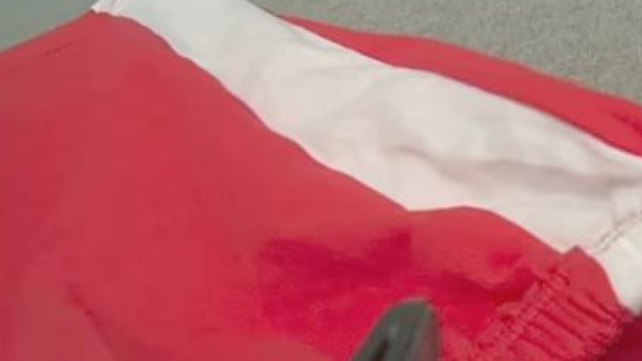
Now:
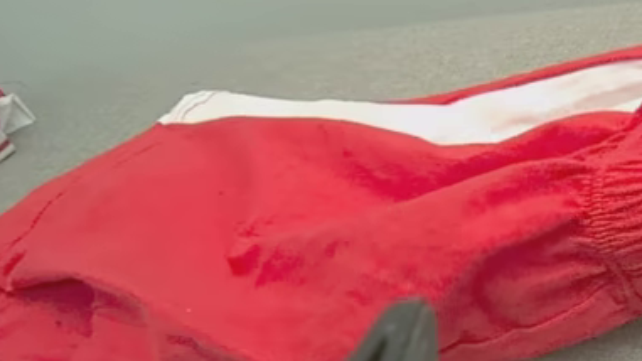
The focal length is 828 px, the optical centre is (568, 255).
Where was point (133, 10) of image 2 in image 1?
out of view
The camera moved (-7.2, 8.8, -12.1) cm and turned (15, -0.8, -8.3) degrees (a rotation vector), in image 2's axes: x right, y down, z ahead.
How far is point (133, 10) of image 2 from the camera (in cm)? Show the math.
Match in image 1: out of view, so can't triangulate
Estimated depth ≈ 90.4 cm
